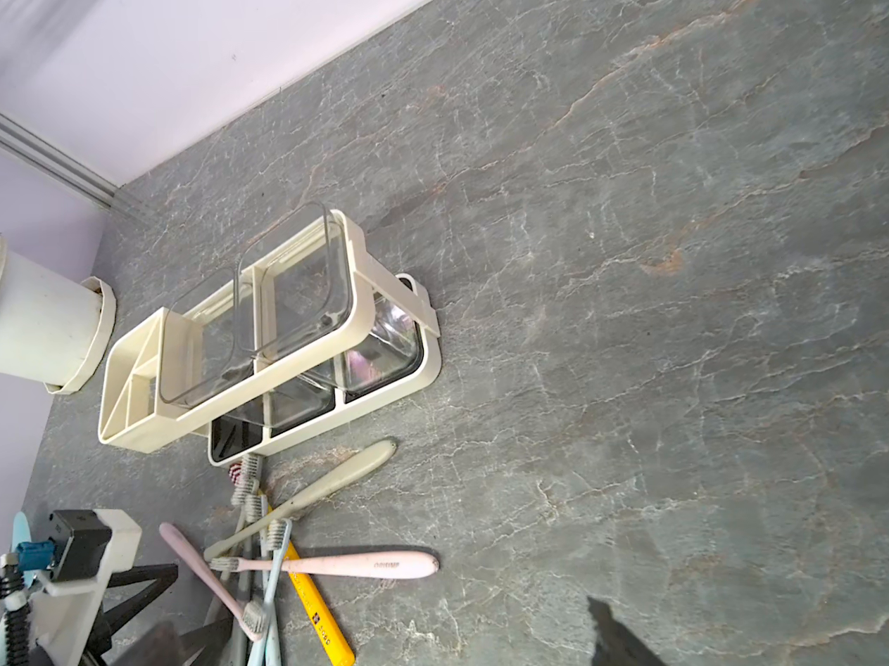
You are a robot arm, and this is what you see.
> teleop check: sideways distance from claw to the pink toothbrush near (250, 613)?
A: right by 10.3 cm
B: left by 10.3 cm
B
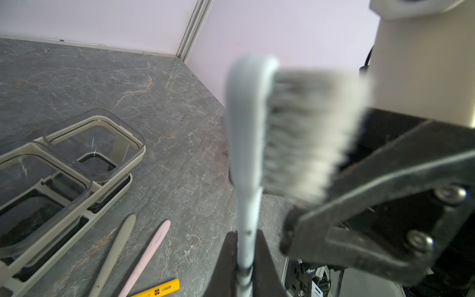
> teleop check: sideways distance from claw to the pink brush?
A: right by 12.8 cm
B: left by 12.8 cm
B
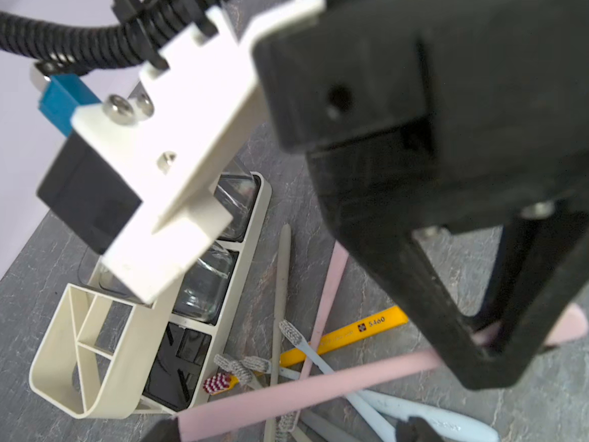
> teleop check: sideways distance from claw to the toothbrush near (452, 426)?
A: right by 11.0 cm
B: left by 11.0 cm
A
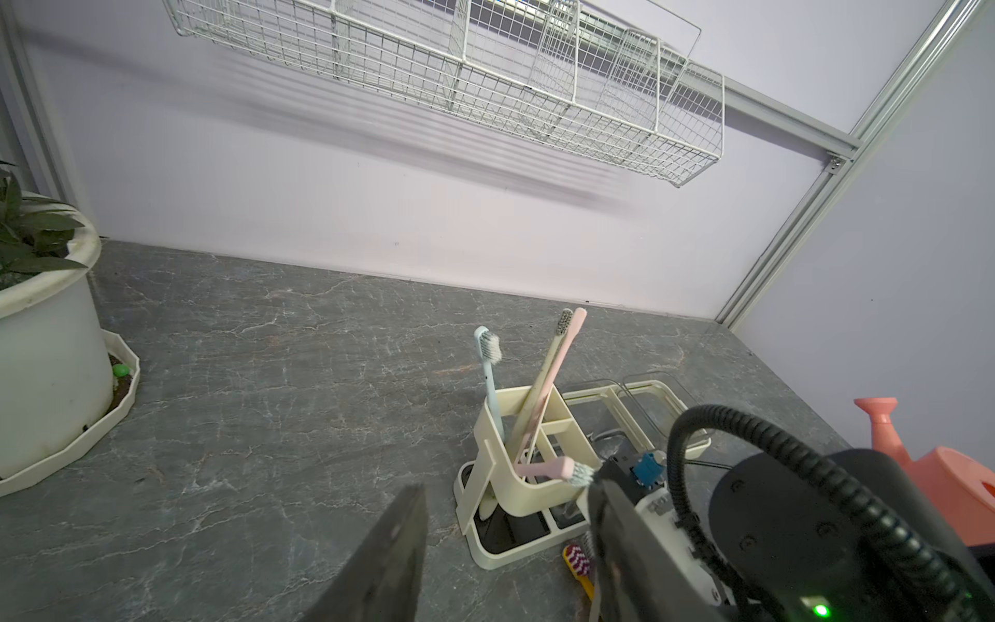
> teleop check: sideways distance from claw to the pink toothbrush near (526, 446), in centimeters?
right by 1.9 cm
